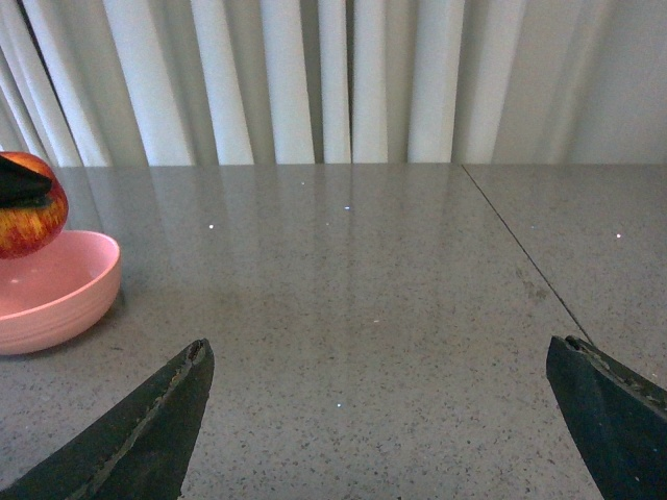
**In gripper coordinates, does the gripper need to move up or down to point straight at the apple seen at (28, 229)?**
down

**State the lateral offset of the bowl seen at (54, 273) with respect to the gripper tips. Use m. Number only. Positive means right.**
-0.264

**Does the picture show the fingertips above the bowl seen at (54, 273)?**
no

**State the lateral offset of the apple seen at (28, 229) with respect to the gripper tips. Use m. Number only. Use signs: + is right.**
-0.179

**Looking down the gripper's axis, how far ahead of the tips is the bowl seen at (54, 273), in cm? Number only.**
24.1

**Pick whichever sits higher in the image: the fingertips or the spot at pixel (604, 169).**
the spot at pixel (604, 169)

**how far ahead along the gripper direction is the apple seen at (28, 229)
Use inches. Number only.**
5.1

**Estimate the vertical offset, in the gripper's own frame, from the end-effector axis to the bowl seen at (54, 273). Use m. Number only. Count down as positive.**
0.133

